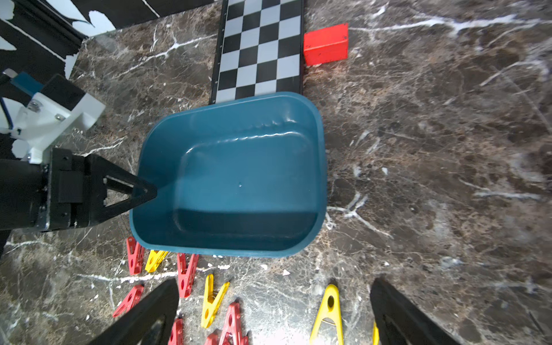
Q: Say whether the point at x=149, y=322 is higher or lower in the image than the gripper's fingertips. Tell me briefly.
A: In the image, the point at x=149, y=322 appears lower than the gripper's fingertips.
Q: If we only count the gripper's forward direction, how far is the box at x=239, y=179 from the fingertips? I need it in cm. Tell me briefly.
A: Around 19 centimetres to go.
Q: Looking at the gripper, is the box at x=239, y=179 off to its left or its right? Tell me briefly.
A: Looks like left.
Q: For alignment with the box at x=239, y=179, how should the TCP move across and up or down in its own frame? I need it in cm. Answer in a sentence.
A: Go 5 centimetres to the left and 4 centimetres down.
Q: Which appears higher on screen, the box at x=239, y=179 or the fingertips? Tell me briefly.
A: In the image, the box at x=239, y=179 appears higher than the fingertips.
